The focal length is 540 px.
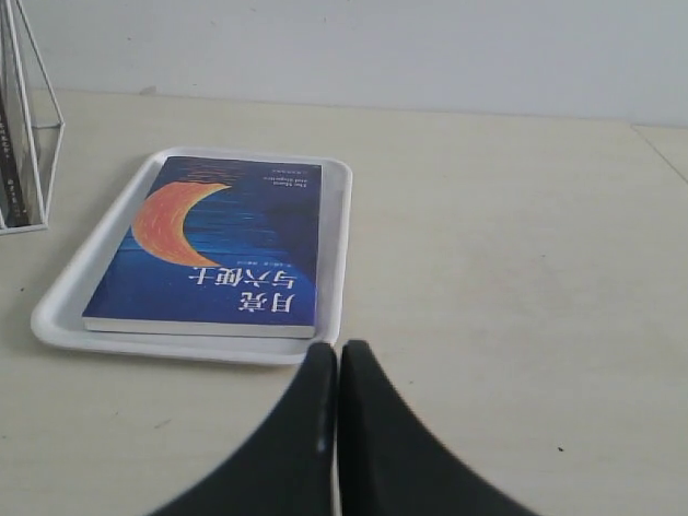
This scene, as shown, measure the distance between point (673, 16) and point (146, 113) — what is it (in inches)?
23.42

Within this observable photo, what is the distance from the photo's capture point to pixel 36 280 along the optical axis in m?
0.39

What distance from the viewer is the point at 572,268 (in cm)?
43.1

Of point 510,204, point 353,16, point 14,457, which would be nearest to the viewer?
point 14,457

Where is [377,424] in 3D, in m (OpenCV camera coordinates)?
(0.005, 0.025, 0.084)

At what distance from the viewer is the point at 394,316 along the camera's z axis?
37.8cm

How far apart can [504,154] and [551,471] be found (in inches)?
14.66

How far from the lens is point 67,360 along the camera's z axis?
1.095 feet

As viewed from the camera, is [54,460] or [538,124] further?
[538,124]

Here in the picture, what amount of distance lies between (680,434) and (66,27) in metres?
0.68

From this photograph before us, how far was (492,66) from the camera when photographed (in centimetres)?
62.4

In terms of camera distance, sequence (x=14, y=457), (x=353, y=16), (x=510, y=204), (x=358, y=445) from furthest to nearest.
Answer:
(x=353, y=16) → (x=510, y=204) → (x=14, y=457) → (x=358, y=445)

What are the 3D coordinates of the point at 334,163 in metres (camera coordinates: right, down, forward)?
(-0.010, -0.093, 0.526)

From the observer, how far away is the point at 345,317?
374 millimetres

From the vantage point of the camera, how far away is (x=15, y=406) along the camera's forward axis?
0.31 m

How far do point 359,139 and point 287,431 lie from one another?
535 mm

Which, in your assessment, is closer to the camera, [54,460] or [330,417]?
[330,417]

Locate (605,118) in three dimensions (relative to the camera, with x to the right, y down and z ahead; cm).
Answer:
(32.2, -17.2, 66.4)

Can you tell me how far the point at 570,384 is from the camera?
0.34 meters

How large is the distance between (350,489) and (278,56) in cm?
59.9

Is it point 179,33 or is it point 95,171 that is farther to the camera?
point 179,33

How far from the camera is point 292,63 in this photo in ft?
2.05
